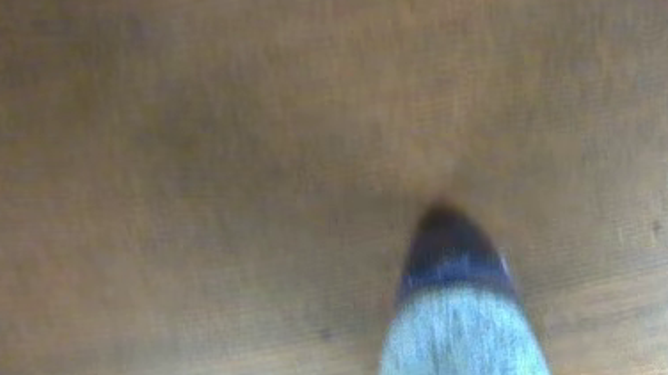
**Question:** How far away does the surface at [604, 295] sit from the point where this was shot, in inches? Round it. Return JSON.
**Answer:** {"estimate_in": 9}

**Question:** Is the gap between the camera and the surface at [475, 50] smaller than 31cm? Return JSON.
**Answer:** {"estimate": true}

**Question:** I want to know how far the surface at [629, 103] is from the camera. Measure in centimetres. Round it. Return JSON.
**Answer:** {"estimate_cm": 21}

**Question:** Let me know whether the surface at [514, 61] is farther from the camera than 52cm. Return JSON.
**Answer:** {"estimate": false}

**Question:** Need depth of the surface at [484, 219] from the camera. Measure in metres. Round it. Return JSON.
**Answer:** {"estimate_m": 0.22}

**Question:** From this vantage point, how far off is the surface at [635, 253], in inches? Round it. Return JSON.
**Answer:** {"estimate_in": 8}

